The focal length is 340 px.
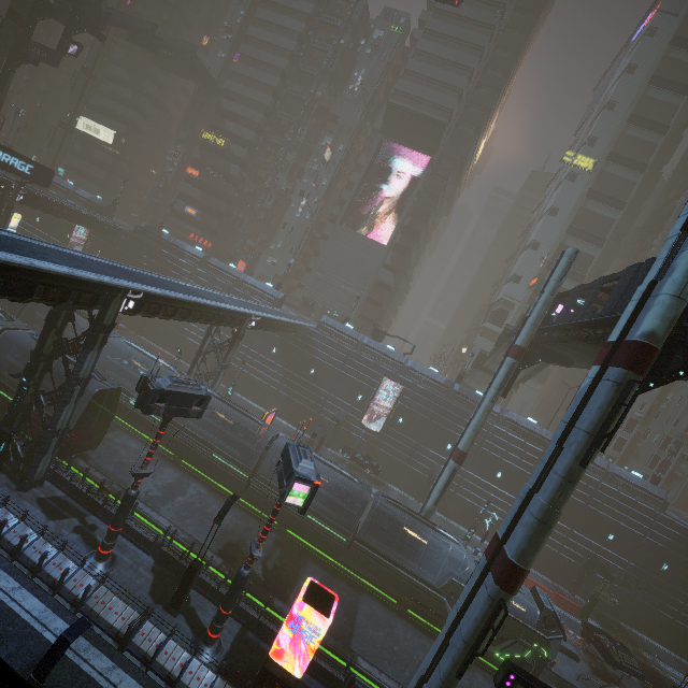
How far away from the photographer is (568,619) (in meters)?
31.1

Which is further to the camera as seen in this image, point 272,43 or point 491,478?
point 272,43

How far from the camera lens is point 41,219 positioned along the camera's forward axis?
51.2m

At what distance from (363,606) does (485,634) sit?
1279cm

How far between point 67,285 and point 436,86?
53668 mm

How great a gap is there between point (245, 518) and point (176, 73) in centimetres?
6908

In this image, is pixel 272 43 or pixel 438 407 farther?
pixel 272 43

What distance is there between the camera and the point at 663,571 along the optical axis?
35156 mm

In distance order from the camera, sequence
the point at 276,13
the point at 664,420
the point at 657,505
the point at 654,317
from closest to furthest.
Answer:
the point at 654,317 → the point at 657,505 → the point at 664,420 → the point at 276,13

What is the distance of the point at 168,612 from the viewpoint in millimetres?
15422

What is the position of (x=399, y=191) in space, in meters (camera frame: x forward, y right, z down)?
(70.56, 11.36, -31.20)

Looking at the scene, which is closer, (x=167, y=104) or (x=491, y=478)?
(x=491, y=478)

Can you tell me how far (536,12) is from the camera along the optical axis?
5125 cm

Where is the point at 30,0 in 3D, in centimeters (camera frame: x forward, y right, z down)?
(3750, -3416, -3744)

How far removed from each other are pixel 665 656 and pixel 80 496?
52.7m

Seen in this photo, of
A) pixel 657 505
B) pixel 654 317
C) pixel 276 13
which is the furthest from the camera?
pixel 276 13

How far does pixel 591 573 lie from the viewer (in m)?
35.1

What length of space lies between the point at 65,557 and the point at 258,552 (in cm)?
846

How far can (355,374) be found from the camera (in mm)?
41469

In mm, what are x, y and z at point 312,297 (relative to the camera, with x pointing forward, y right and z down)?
(54219, -4998, -7370)

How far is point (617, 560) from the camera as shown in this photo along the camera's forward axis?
117 ft

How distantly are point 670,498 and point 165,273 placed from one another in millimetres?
76819

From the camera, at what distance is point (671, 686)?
28984 millimetres
